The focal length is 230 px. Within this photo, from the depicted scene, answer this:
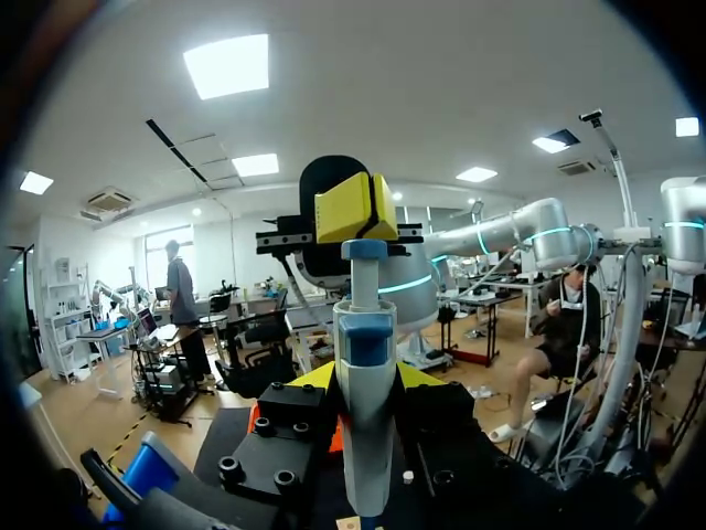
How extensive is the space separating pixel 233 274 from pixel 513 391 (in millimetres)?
5199

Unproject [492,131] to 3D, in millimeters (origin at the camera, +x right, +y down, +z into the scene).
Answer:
(1586, -1786, 2168)

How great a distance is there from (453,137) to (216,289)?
5.25m

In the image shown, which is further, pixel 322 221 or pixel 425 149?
pixel 425 149

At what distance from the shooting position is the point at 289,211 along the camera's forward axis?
4.90 meters

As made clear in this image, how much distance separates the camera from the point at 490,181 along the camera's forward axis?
13.630ft

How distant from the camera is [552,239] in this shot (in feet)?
1.42

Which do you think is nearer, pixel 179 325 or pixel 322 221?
pixel 322 221

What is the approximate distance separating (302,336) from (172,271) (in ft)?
4.87

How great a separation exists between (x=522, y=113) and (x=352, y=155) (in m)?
2.26

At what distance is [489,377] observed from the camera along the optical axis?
1894 mm

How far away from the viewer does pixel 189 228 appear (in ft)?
13.95

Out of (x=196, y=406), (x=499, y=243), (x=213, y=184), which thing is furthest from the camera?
(x=213, y=184)

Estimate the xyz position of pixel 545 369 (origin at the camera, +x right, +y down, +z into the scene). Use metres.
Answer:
(1.150, 0.590, 1.068)

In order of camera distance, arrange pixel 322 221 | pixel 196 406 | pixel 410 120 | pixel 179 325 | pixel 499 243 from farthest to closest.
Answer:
pixel 410 120
pixel 179 325
pixel 196 406
pixel 499 243
pixel 322 221

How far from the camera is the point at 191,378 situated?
190.4 cm

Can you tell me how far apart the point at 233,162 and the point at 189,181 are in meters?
0.90

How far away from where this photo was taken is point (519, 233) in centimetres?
50.2

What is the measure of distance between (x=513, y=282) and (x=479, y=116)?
222.9cm

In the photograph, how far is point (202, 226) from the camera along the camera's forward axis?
14.330 feet

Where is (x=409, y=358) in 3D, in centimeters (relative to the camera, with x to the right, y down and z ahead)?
(50.0, 89.8, 242.9)

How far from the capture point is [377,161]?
320.5cm

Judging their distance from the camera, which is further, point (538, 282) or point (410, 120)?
point (538, 282)
